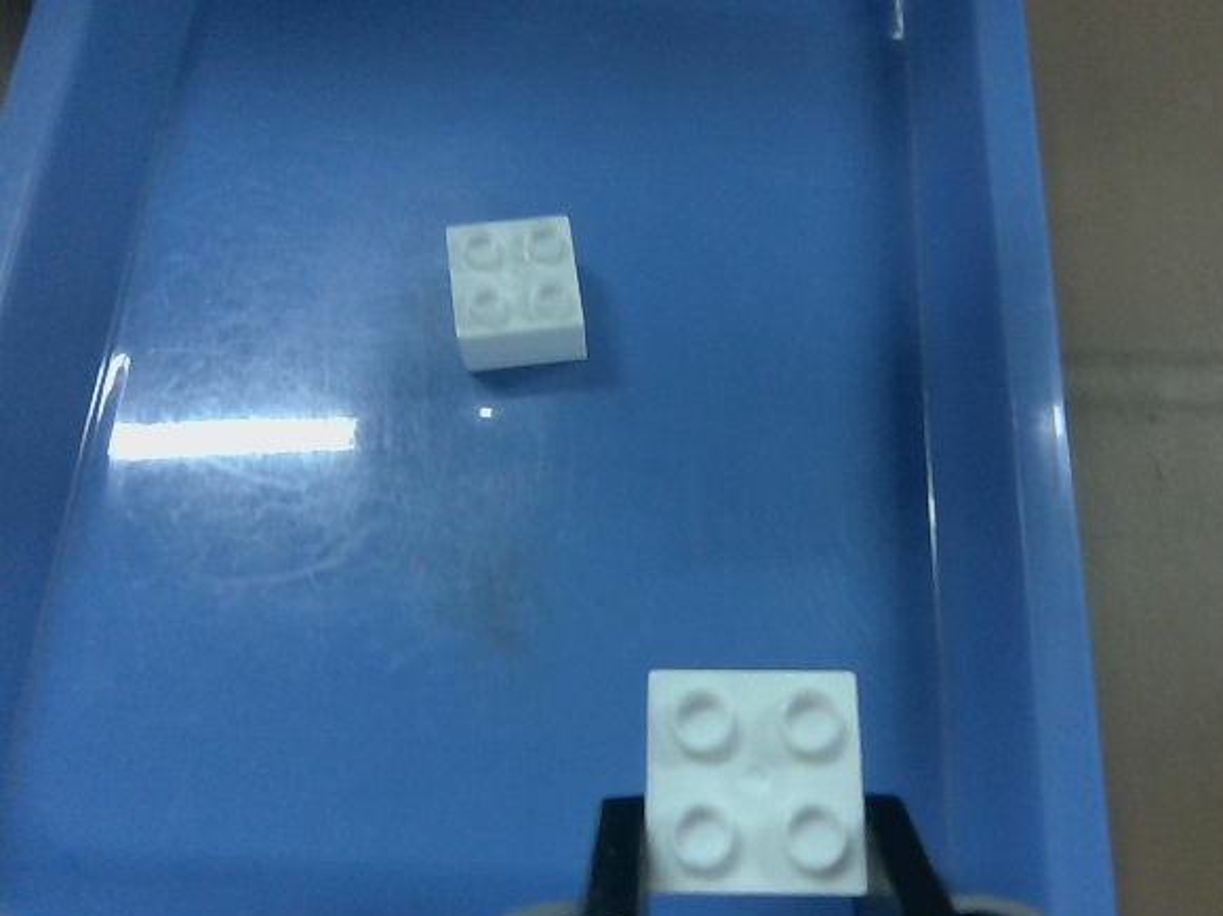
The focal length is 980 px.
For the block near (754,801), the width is 0.031 meters.
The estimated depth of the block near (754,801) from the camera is 0.141 meters.
